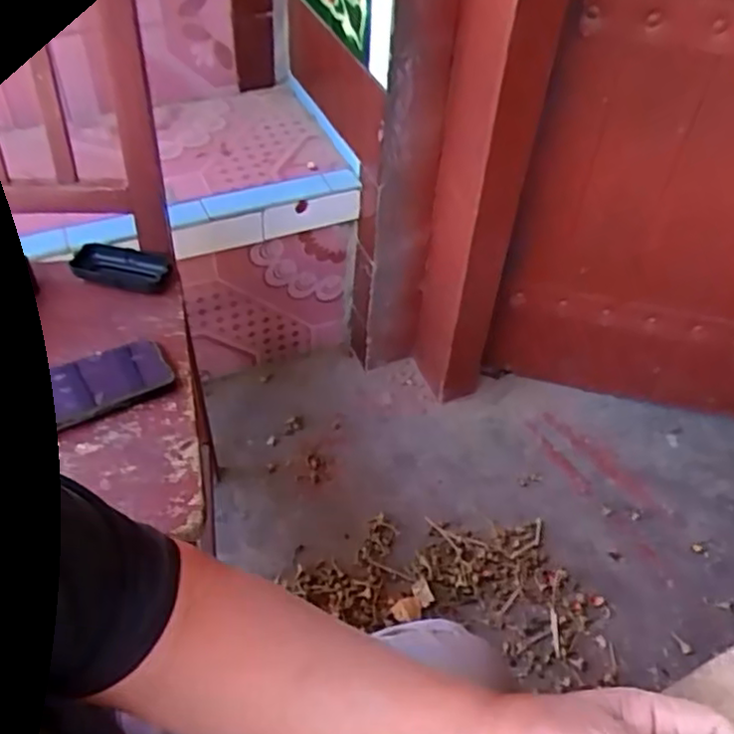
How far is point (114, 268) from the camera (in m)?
0.791
